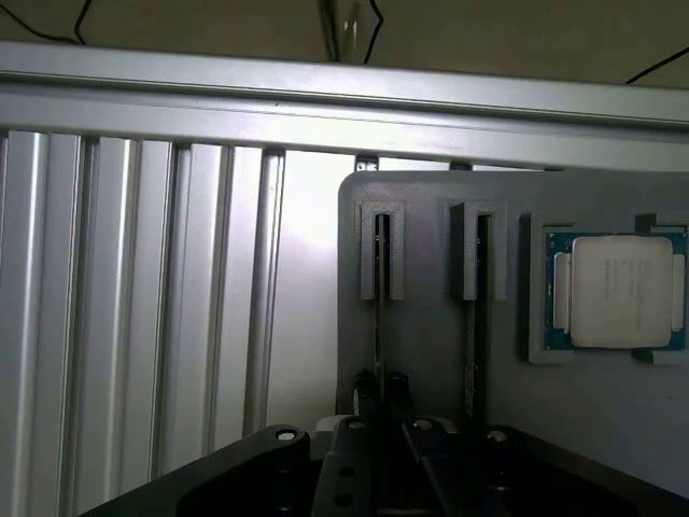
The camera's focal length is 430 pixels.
- Between the spot at (x=401, y=77) and the spot at pixel (x=379, y=312), what's the distance?
- It comes to 9.8cm.
- Less than 20cm between the lens and the spot at pixel (x=379, y=312)?
- Yes
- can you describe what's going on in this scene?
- a dark gripper reaches in from the bottom toward a grey fixture with upright slotted holders and a processor chip sitting in its own spot. the fixture rests on a silver metal surface with long grooves, and there are some dark cables along the top edge.
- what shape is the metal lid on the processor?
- it's roughly square with rounded corners.
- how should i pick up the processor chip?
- gently, by its edges
